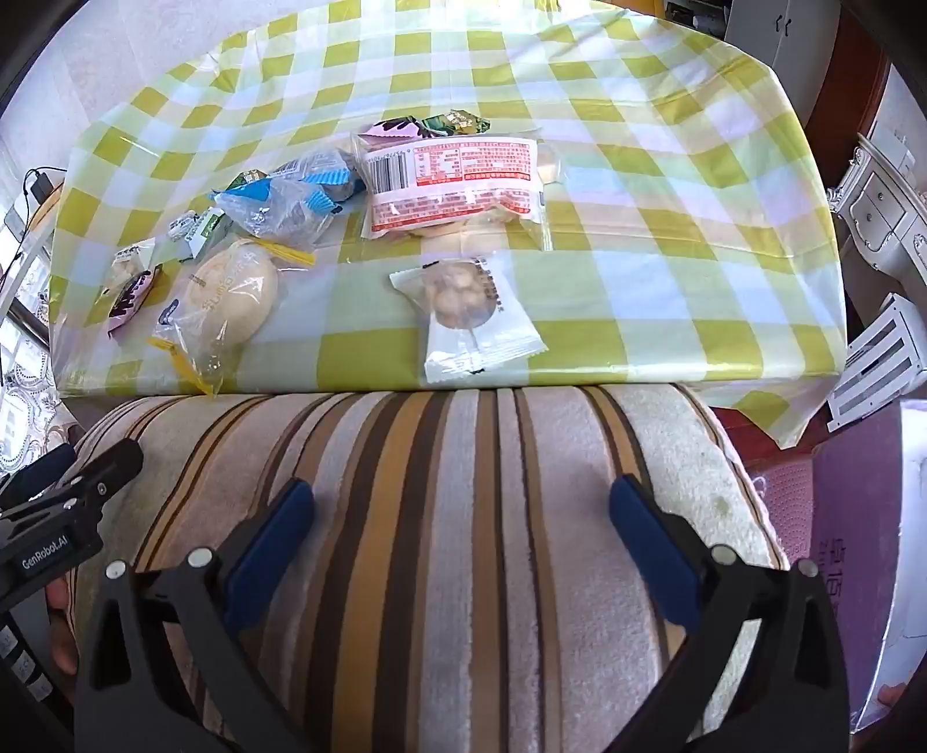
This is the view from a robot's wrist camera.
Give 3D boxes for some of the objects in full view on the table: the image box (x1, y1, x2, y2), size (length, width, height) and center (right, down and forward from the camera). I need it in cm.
- white snack packet: [390, 256, 548, 383]; [8.0, 6.1, 2.1]; [-0.1, -4.0, 18.8] cm

